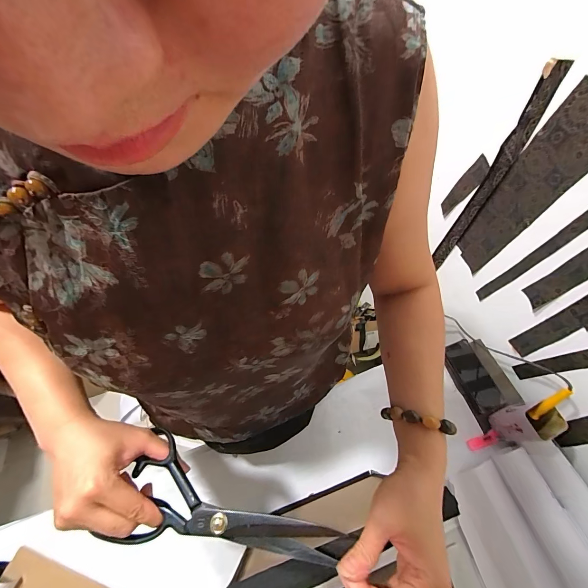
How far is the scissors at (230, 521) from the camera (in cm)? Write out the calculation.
Edges: (137, 458), (335, 568)
Real span across the view ≈ 21.6 cm
Span in pixels = √((335 − 137)² + (568 − 458)²) = 227 px
Focal length ≈ 280 px
Depth = focal length × real span ÷ span in pixels = 280 × 21.6 ÷ 227 = 26.6 cm
